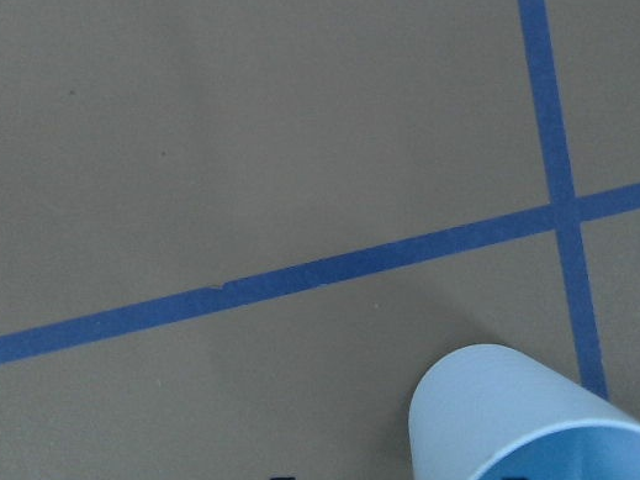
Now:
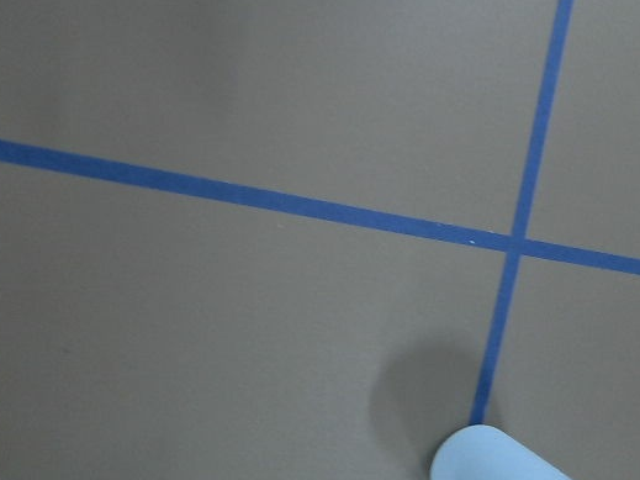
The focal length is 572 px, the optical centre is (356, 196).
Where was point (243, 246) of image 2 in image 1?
out of view
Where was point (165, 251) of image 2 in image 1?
out of view
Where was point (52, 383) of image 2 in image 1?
out of view
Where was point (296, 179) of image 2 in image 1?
out of view
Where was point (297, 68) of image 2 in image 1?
out of view
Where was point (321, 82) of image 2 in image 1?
out of view
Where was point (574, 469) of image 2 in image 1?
out of view
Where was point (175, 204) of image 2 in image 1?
out of view
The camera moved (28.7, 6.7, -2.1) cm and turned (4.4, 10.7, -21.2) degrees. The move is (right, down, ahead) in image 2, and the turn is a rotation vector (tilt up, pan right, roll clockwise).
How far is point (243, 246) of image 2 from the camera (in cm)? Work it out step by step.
In image 1: out of view, so can't triangulate
Depth ≈ 30.9 cm
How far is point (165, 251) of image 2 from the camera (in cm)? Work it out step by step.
In image 1: out of view, so can't triangulate
Depth ≈ 29.9 cm
